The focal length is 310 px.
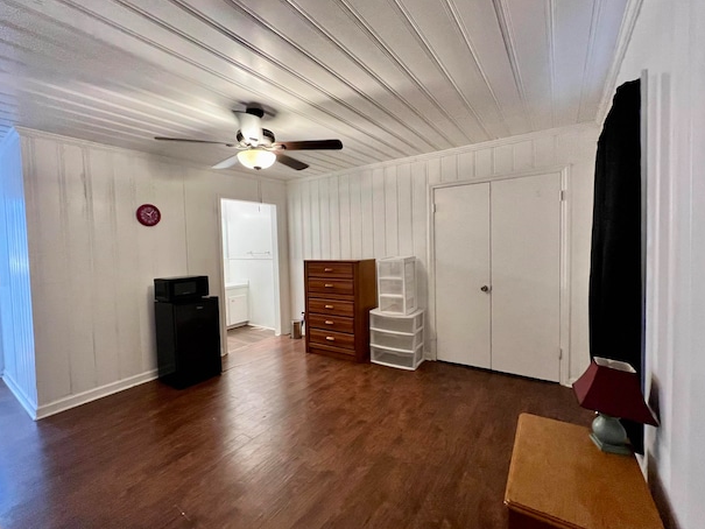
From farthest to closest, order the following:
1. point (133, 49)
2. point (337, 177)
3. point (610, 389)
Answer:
point (337, 177)
point (133, 49)
point (610, 389)

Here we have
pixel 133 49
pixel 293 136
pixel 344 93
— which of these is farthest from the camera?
pixel 293 136

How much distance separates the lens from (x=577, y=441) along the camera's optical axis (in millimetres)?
1340

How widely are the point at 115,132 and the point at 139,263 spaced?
133 centimetres

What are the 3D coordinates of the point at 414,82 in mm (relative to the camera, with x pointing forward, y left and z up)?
(2035, -406, 1197)

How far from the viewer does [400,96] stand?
2233mm

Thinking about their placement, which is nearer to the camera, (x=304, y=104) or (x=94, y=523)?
(x=94, y=523)

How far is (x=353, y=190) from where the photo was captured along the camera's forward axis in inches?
171

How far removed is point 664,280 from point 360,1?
1.62 meters

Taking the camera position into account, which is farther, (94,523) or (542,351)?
(542,351)

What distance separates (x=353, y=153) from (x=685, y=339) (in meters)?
3.24

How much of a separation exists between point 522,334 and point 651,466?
211cm

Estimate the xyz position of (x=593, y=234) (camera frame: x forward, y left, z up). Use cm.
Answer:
(193, -150, 19)

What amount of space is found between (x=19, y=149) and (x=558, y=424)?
4.28 m

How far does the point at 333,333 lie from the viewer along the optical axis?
4.05 meters

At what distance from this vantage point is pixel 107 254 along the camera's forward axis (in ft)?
10.4

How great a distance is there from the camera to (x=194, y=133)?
2.86m

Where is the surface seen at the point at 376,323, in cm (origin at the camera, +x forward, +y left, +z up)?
(391, -31, -73)

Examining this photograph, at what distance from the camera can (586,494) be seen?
1068mm

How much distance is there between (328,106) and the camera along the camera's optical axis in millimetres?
2365

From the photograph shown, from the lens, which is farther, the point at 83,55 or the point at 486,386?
the point at 486,386

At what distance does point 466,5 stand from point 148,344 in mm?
4019

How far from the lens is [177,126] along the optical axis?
268 centimetres
